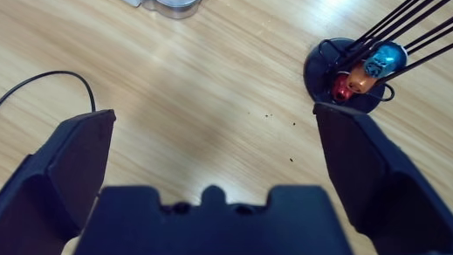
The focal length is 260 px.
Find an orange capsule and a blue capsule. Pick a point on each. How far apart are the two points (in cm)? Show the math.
Orange capsule: pixel (359, 82), depth ≈ 27.7 cm
Blue capsule: pixel (388, 59), depth ≈ 24.2 cm
Offset across the image ≈ 1.8 cm
Depth offset = 27.7 - 24.2 = 3.5 cm
Distance = sqrt(offset across the image^2 + depth offset^2) = sqrt(1.8^2 + 3.5^2) = 3.9 cm
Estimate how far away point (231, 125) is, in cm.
32.2
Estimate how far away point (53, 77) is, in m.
0.310
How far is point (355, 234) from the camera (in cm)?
31.1
